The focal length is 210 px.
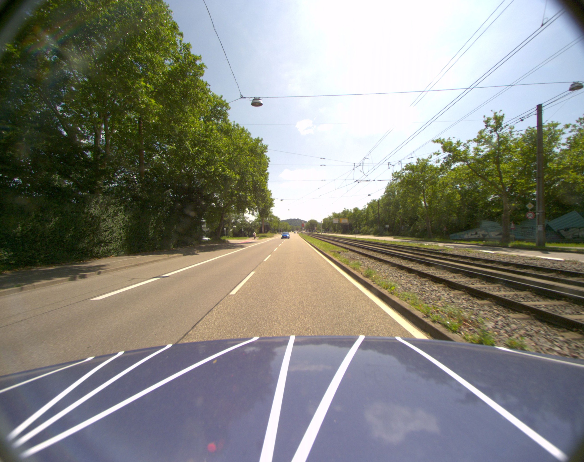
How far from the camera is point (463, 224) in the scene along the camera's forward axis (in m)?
37.8

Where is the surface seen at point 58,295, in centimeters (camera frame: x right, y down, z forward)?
(-715, 190, 624)

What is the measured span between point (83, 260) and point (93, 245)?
961 mm

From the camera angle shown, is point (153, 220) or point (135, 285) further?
point (153, 220)

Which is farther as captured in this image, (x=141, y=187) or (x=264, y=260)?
(x=141, y=187)

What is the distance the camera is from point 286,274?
803cm

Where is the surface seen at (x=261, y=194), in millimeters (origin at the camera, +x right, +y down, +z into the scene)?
(-3630, -4480, 23902)

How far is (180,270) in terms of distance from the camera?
32.2 feet

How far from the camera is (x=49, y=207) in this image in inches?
392

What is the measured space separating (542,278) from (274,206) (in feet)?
104

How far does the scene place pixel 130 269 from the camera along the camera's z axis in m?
10.4

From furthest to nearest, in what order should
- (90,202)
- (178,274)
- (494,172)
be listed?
(494,172) > (90,202) > (178,274)

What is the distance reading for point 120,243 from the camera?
13.7 m

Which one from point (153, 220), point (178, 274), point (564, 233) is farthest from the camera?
point (564, 233)

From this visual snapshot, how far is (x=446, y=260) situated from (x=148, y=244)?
20452mm

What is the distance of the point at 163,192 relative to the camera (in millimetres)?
20597

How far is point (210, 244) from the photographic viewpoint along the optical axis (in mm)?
25961

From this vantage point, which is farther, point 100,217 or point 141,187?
point 141,187

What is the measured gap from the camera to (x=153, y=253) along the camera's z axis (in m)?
16.2

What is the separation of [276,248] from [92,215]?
13.0 m

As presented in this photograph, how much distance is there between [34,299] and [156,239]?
39.1ft

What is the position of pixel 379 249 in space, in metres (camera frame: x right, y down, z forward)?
(7.46, 1.40, 17.70)

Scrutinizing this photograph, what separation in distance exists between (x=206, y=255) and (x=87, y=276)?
802 centimetres
